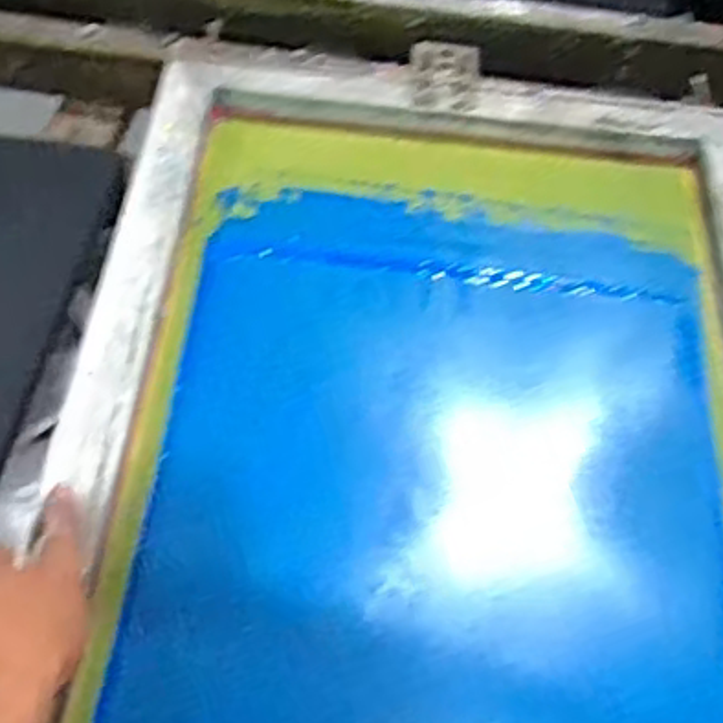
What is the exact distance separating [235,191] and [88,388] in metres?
0.215

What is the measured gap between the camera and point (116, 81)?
888 mm

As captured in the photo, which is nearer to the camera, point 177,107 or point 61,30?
point 177,107

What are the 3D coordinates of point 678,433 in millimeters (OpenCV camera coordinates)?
(212, 48, 699)

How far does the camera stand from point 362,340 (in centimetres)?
75.0

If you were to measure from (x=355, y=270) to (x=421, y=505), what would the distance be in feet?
0.601

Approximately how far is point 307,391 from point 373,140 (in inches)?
8.44

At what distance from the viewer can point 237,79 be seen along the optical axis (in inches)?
31.85

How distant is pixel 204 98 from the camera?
2.598 feet

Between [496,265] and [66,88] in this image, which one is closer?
[496,265]

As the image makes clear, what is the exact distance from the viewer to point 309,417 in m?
0.718

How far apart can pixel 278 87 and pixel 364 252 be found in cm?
16.1

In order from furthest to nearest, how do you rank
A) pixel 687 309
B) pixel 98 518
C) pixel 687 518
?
1. pixel 687 309
2. pixel 687 518
3. pixel 98 518

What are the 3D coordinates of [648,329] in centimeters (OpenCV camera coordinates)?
(20.4, -2.3, 73.6)

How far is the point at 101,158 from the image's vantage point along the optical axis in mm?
898

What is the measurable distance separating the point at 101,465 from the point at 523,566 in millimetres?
275

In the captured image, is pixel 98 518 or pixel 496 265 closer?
pixel 98 518

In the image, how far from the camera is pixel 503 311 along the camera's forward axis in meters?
0.756

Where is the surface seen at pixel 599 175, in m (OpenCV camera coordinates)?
(0.183, -0.144, 0.790)

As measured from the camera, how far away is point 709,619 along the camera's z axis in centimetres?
61.3

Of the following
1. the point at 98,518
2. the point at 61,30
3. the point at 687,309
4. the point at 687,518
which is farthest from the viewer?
the point at 61,30

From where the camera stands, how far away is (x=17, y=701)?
17.97 inches

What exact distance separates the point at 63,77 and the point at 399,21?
31.3 cm
